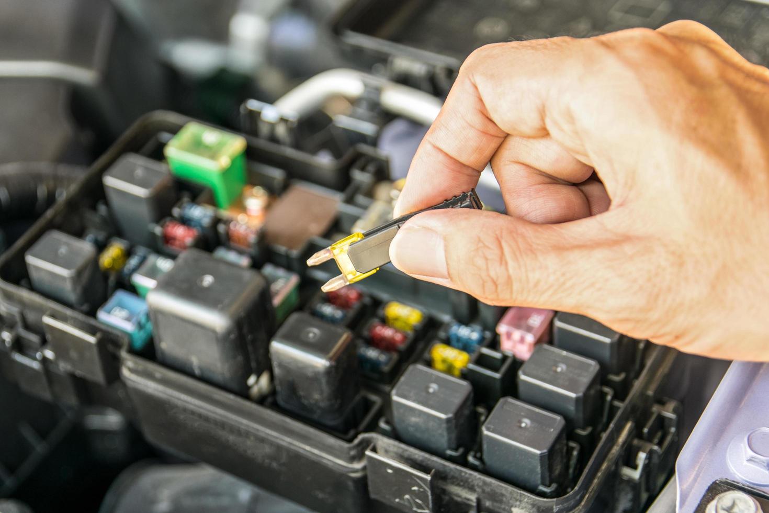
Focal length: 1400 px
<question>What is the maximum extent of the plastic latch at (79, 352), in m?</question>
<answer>0.032 m.</answer>
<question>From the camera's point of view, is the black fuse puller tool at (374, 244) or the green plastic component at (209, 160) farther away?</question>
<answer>The green plastic component.</answer>
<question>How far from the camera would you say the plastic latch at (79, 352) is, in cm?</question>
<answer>48.2 cm.</answer>
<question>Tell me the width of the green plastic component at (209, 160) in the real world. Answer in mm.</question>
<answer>22 mm.</answer>
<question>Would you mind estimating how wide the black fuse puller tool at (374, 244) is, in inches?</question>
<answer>0.4 in.</answer>
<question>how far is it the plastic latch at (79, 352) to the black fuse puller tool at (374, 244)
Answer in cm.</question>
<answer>12.0 cm.</answer>
